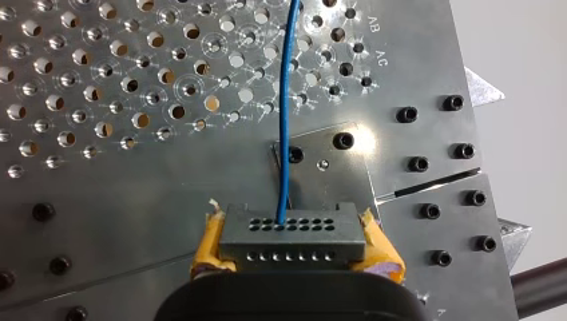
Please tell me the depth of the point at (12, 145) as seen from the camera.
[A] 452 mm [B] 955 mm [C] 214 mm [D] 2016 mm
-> [C]
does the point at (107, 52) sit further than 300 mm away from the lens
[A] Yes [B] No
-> [B]
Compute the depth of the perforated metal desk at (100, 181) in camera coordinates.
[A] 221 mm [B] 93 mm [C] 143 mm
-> [A]
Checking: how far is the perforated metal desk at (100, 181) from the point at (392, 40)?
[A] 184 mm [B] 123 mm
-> [A]
